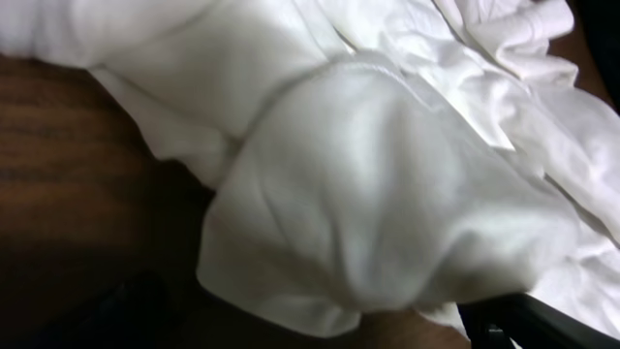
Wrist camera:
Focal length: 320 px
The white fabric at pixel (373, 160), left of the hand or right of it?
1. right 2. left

1. right

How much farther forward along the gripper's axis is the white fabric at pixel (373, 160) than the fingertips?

0.9cm

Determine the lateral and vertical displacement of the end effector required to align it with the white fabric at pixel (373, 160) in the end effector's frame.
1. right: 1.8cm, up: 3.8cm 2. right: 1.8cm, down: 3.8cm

1. right: 1.8cm, up: 3.8cm

